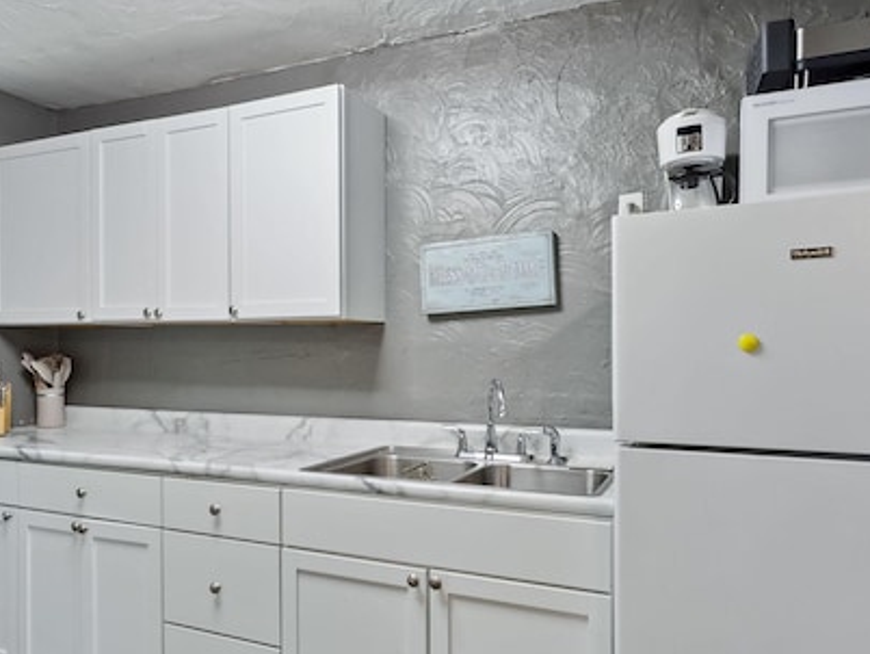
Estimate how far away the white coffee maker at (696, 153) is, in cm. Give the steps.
Endpoints: (691, 108), (691, 208)
Real span ≈ 26.0 cm
Span in the image = 208 - 108 = 100 px
Focal length ≈ 680 px
Distance = focal length × real span / span in the image = 680 × 26.0 / 100 = 176.8 cm
